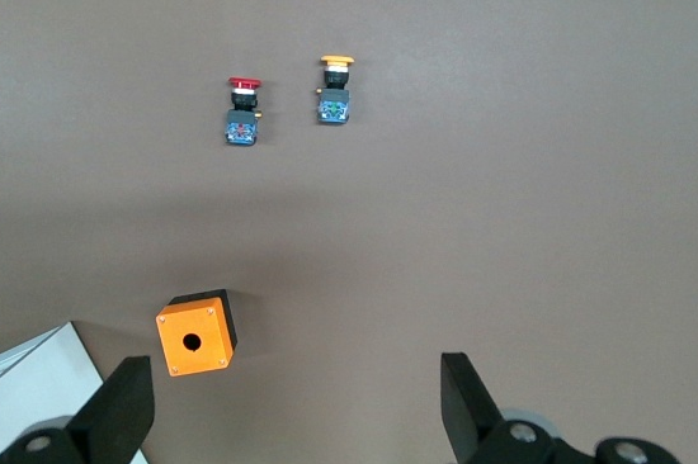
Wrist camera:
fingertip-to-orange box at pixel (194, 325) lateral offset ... left 14.3 centimeters
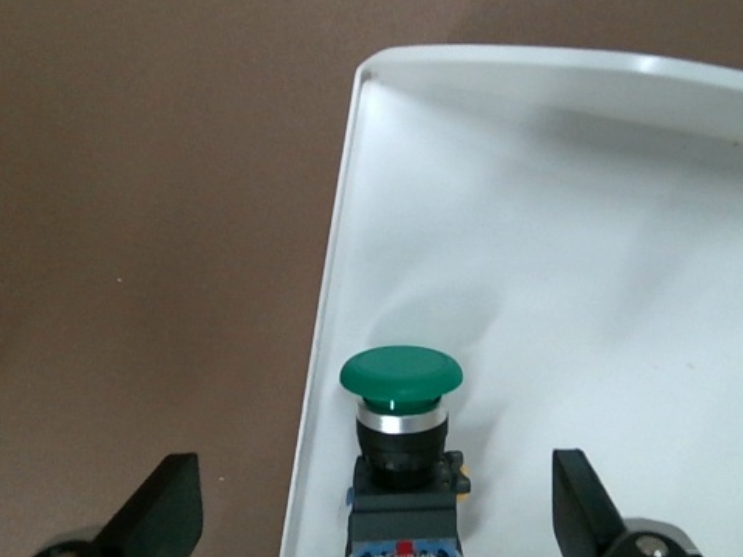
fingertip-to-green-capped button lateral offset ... right 0.6 centimeters
